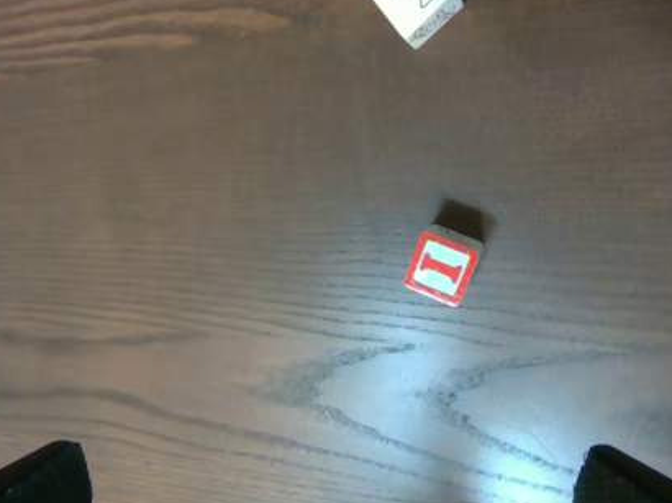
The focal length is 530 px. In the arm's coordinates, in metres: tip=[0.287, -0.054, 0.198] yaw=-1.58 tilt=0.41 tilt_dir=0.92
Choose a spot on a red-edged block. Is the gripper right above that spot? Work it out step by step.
Red-edged block: at (444, 261)
Where the gripper would land: (444, 280)
Offset right in the image ~ 0.000 m
Offset up in the image ~ 0.009 m
Image right, in the arm's axes = (cos(yaw), sin(yaw)) = (cos(-1.58), sin(-1.58)) = (-0.009, -1.000)
Image up, in the arm's axes = (-sin(yaw), cos(yaw)) = (1.000, -0.009)
Move = offset right * image right + offset up * image up = 0.000 * (-0.009, -1.000) + 0.009 * (1.000, -0.009) = (0.009, 0.000) m
Target = tip + move = (0.287, -0.054) + (0.009, 0.000) = (0.296, -0.054) m
Length of the move = sqrt(0.009**2 + 0.000**2) = 0.009 m
Lined up (within 0.02 m)? 0.009 < 0.02, so yes
